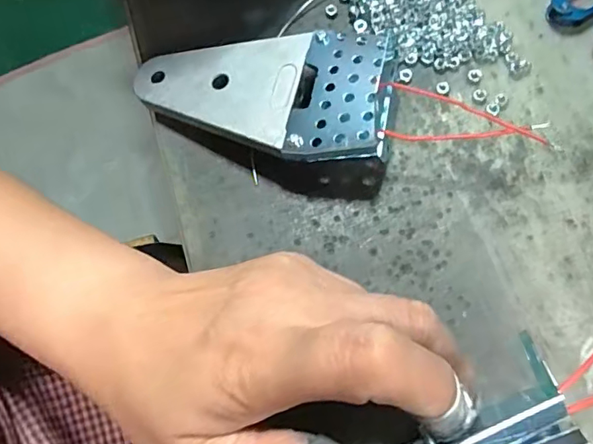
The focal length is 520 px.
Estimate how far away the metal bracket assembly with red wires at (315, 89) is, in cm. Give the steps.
Opposite edges: (134, 79), (545, 141)
Physical span: about 20.5 cm
Span in pixels = sqrt((545 - 134)^2 + (141 - 79)^2) = 416 px
Distance from the camera = focal length * physical span / span in pixels = 520 * 20.5 / 416 = 25.6 cm
